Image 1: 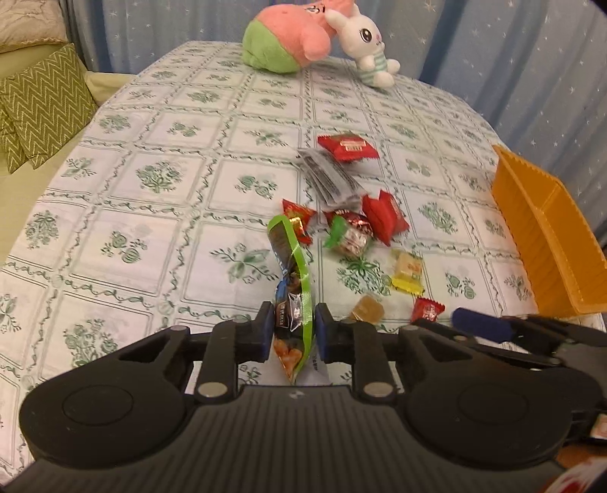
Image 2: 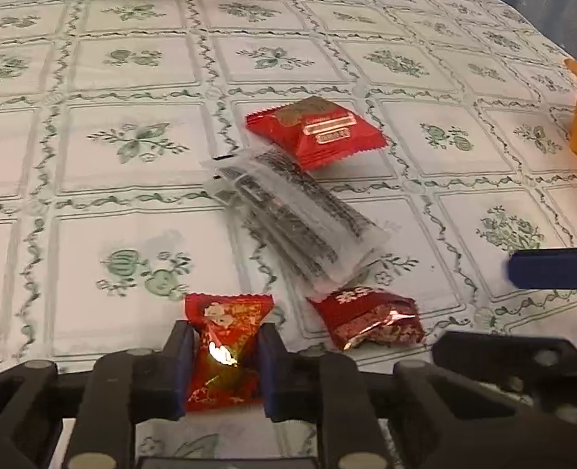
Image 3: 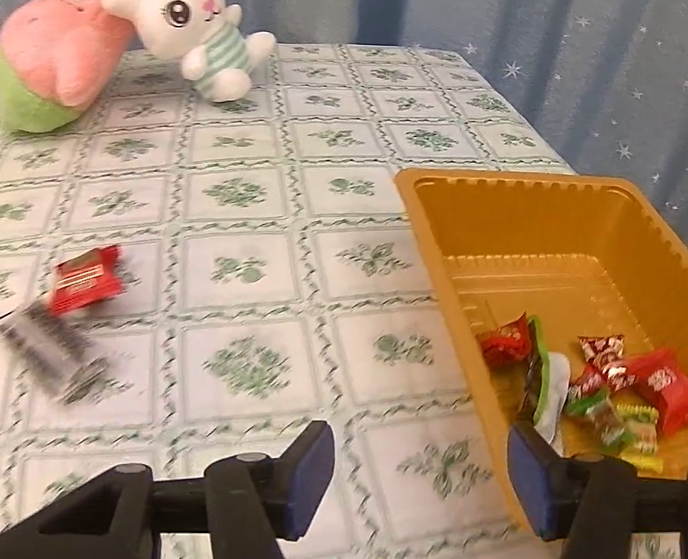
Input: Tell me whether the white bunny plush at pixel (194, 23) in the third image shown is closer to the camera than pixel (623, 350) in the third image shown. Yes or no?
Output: no
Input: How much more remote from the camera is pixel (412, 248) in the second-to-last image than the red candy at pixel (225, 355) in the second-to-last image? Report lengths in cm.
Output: 8.6
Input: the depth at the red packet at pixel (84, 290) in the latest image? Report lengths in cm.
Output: 33.3
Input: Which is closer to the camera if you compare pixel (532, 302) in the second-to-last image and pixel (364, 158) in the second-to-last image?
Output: pixel (532, 302) in the second-to-last image
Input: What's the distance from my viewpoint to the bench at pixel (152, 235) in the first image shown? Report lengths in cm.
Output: 21.4
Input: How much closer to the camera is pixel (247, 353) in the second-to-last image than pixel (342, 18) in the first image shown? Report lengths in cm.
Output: 25.0
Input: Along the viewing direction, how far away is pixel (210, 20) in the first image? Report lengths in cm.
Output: 67.7
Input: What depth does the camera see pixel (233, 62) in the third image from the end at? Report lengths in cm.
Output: 47.5
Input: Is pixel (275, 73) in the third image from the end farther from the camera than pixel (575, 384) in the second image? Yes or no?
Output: yes
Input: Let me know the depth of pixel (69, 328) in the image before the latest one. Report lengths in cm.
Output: 16.4
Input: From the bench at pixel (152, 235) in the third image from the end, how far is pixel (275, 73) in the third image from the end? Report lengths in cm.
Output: 40.0
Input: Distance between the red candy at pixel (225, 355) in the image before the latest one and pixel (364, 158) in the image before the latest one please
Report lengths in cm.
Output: 16.3
